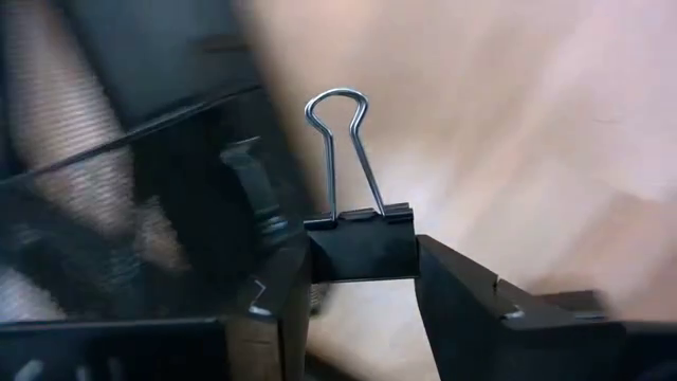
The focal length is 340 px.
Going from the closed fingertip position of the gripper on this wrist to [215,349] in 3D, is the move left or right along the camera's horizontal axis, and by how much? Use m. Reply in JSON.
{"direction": "left", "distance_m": 0.023}

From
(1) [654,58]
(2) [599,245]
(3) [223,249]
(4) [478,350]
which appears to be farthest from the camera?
(3) [223,249]

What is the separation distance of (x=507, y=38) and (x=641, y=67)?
0.154 feet

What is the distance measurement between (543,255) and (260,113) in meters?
0.150

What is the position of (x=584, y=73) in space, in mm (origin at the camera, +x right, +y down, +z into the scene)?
(92, -45, 128)

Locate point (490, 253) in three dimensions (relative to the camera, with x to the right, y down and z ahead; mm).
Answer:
(74, 30, 169)

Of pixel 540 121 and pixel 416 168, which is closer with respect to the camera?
pixel 540 121

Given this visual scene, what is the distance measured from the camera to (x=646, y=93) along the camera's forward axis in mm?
124

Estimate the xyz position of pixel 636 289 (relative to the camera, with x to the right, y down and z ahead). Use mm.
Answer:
(133, 43, 153)

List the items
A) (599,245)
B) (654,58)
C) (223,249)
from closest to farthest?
(654,58) < (599,245) < (223,249)

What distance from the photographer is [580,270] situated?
15.8cm

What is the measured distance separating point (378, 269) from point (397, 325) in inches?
4.98

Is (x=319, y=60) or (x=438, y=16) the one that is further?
(x=319, y=60)

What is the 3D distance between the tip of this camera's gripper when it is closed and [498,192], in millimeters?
80

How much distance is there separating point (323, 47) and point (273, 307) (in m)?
0.128

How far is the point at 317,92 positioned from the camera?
16.4 cm

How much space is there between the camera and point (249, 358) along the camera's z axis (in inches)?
1.64

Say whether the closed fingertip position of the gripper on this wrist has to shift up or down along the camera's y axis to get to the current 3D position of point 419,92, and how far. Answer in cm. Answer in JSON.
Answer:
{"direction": "up", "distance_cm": 6.3}

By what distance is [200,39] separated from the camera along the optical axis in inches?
6.40

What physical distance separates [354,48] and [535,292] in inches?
5.76

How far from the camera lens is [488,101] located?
0.467 ft

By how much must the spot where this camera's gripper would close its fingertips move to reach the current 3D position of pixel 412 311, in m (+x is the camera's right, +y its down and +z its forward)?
(0.031, 0.049, 0.088)

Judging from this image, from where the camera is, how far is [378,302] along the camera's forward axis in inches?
7.98

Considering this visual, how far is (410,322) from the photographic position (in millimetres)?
201

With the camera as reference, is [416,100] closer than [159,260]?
Yes

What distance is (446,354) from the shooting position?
3.13 inches

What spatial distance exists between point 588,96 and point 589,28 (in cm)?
2.5
